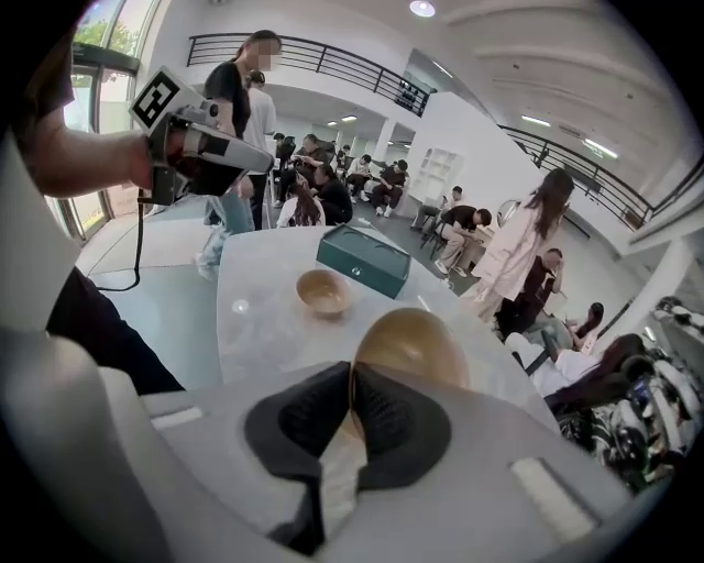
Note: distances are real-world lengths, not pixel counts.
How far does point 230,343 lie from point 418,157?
5278mm

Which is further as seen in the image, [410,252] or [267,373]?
[410,252]

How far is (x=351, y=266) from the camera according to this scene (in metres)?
0.445

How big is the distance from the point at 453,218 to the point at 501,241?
5.345 ft

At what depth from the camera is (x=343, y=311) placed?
0.372 metres

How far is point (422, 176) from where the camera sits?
3.694 m

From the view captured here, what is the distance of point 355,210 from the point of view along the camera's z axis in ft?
11.388

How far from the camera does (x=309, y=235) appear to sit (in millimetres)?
578

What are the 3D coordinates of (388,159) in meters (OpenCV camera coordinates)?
(1.390, -4.549, 5.366)

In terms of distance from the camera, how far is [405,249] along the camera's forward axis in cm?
268.2

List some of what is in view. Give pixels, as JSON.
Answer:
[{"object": "tilted bowl", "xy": [414, 343]}]

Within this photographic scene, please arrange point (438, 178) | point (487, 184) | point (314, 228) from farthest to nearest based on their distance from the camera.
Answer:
1. point (438, 178)
2. point (487, 184)
3. point (314, 228)

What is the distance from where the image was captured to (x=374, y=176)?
3.830 meters

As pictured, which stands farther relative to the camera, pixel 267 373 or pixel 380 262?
pixel 380 262

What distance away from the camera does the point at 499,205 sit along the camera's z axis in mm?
2359

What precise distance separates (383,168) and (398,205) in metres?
1.029

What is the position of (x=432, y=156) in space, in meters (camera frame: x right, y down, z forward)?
(2.027, -3.112, 3.345)

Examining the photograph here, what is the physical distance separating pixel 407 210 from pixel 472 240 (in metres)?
2.372
